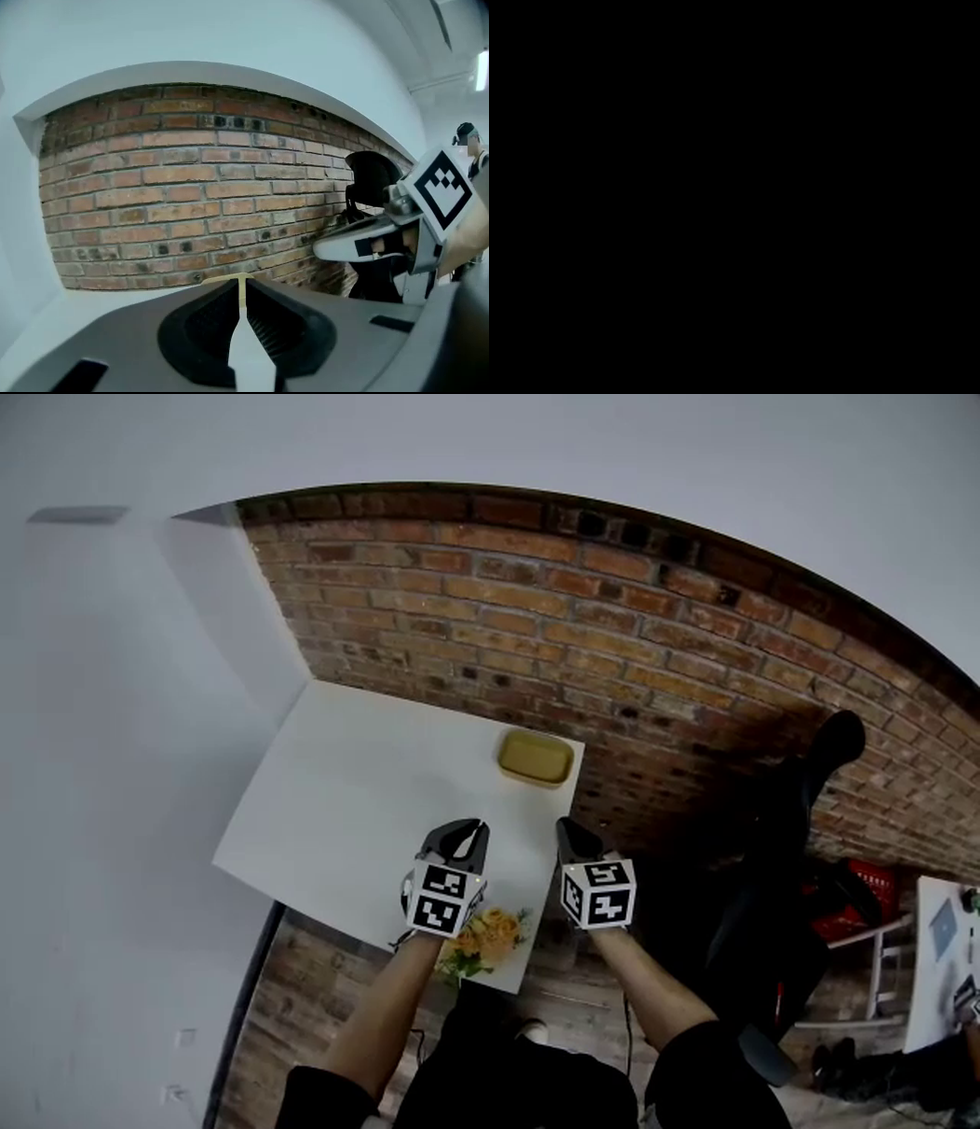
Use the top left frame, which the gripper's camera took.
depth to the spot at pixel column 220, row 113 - 45.4 centimeters.
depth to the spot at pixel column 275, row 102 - 52.6 centimeters.
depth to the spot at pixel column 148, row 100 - 37.2 centimeters.
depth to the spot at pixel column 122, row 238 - 35.2 centimeters.
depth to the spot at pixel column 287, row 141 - 54.7 centimeters.
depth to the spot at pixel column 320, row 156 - 61.0 centimeters.
